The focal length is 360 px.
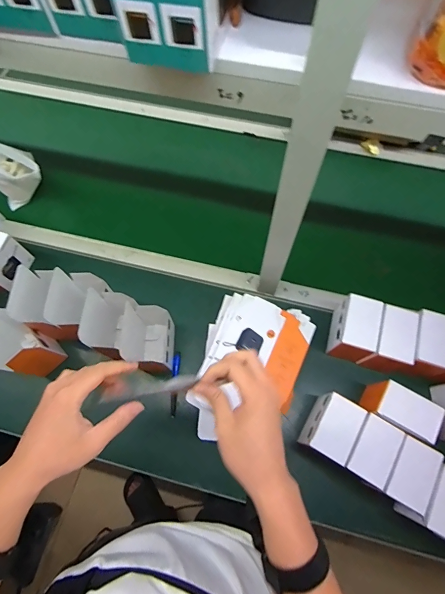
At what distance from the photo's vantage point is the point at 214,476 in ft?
2.31

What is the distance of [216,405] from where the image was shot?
38.0cm

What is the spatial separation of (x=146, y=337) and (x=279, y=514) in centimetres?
47.5

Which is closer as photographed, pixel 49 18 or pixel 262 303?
pixel 49 18

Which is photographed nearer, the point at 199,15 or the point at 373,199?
the point at 199,15

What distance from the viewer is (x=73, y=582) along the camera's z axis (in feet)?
1.26

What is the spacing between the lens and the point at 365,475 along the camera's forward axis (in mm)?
571

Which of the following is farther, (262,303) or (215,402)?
(262,303)

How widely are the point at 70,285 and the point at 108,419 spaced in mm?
329

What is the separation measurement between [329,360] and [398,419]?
18.2cm

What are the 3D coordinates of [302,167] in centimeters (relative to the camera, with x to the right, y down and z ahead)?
(9.5, -15.6, 42.2)

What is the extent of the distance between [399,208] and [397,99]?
0.66 meters

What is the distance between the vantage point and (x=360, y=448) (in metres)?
0.58

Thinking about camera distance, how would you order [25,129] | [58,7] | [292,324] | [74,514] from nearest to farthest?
[58,7], [292,324], [25,129], [74,514]

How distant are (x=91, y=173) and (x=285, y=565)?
3.142 feet

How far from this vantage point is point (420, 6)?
1.187ft

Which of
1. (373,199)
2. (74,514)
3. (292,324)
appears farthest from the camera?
(74,514)

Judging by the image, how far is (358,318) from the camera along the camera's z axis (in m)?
0.66

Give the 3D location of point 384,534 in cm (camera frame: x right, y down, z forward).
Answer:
(27.5, 40.1, 62.3)

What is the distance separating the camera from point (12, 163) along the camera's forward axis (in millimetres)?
806

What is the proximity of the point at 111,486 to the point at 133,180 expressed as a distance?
103.6 cm

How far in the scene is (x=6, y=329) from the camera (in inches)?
26.73

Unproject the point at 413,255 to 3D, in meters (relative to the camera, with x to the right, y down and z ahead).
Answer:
(0.404, -0.089, 0.756)
